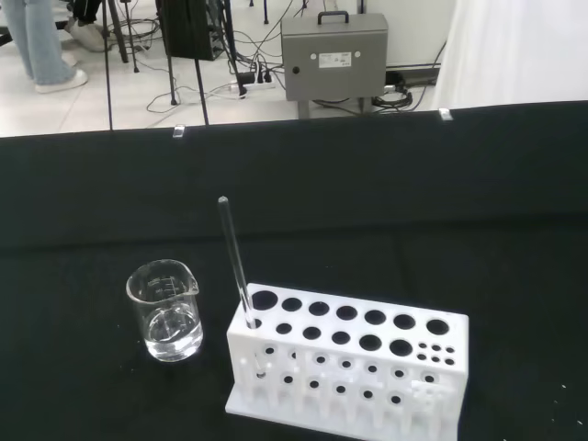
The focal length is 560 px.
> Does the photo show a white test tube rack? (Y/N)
Y
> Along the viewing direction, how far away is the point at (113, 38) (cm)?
347.3 cm
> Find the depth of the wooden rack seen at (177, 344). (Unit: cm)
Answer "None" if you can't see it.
None
